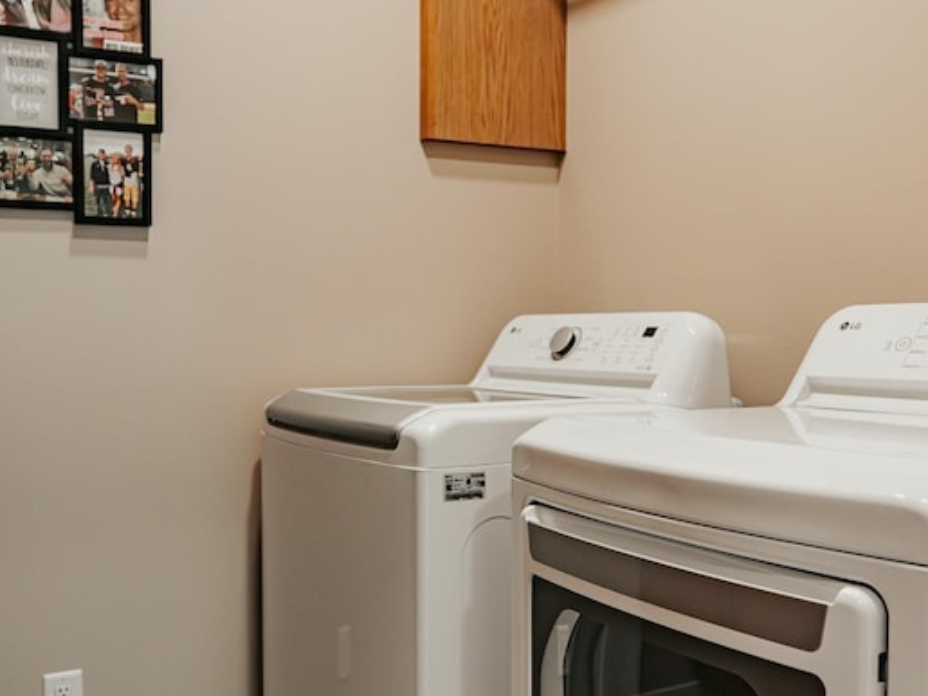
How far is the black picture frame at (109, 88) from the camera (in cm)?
205.3
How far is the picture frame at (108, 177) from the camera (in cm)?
206.6
